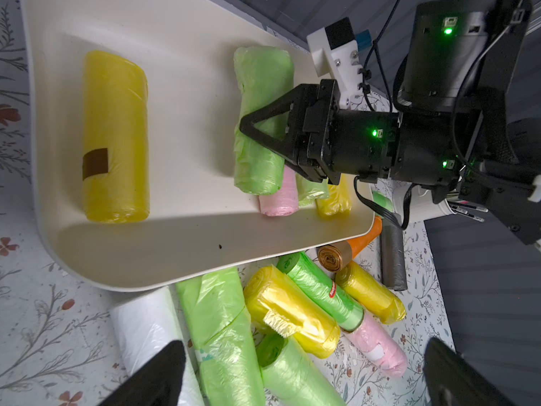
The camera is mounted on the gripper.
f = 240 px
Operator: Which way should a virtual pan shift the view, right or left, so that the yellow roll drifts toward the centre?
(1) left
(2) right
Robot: (1)
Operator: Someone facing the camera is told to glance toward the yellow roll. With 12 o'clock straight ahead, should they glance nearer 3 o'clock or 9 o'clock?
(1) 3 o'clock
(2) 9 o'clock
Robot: (1)
